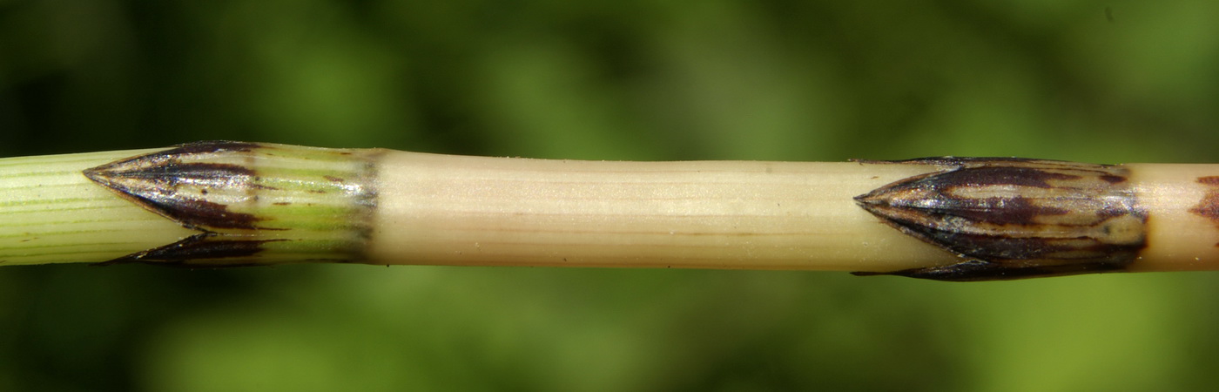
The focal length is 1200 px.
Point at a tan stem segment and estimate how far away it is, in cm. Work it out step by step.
Pixel: (637, 215)
Opposite edges: (380, 210), (954, 259)
Size in the image = sqrt((954 - 380)^2 + (259 - 210)^2) = 576 px
Actual size ≈ 1.4 cm
Depth = focal length * actual size / size in the image = 1200 * 1.4 / 576 = 2.9 cm
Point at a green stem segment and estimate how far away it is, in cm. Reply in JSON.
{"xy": [250, 200], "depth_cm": 2.7}
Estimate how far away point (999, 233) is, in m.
0.027
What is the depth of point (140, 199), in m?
0.027
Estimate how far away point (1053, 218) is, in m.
0.027
